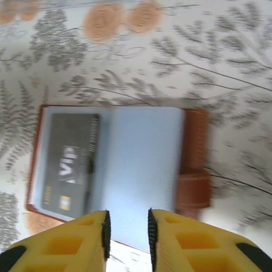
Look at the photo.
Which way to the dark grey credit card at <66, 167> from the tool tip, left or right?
left

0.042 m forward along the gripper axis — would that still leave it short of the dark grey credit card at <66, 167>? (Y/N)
Y

